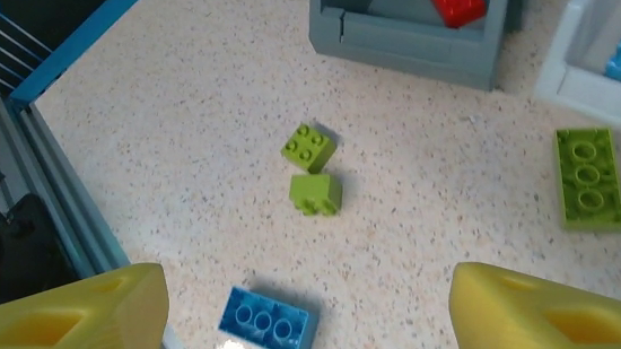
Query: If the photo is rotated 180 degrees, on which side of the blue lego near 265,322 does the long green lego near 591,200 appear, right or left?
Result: left
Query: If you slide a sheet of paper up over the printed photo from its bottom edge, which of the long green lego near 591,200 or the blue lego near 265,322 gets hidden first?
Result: the blue lego
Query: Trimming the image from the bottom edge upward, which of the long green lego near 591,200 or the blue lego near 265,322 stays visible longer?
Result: the long green lego
